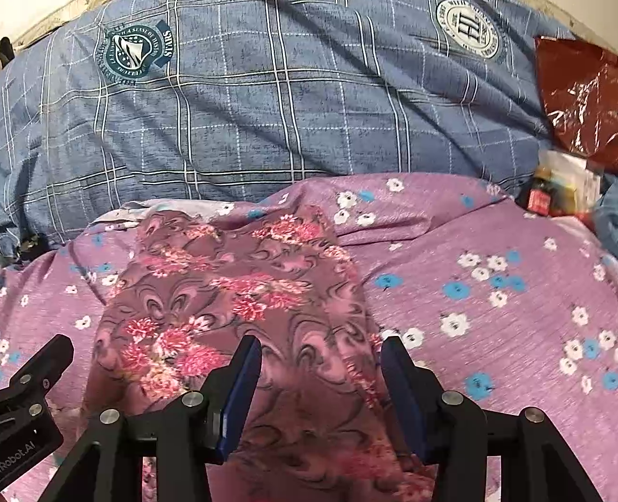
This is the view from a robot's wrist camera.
Which is closer to the camera if you compare the surface at <194, 329> and the surface at <191, 151>?
Answer: surface at <194, 329>
Tell me how far into the scene the surface at <317, 223> sits, measured from the camera. Measure in centimeters. Digits only.
Answer: 30.2
Compute the depth of the surface at <286, 429> in camera coordinates. Measure in centimeters. Digits only.
Answer: 13.5
How far off is the surface at <350, 389> from whoever took this picture, in centimeters? Digits only.
Answer: 15.3
How far off is the surface at <491, 94> from whoever took this picture, in centimeters? Digits only.
Answer: 34.3
What is the depth value of the surface at <201, 44>, in centimeters? Digits only.
Answer: 32.4
How distant is the surface at <491, 94> from the surface at <191, 151>, in centimeters? Digits only.
Answer: 45.2
